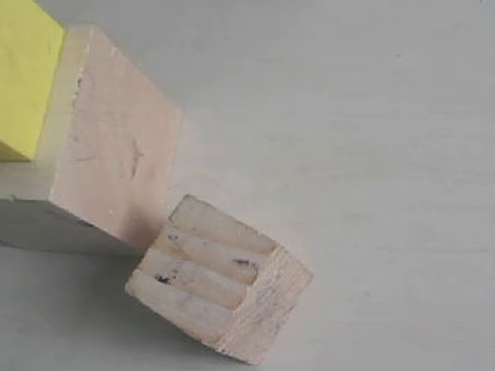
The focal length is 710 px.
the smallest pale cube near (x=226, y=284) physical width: 66 mm
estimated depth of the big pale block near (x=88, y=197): 302 mm
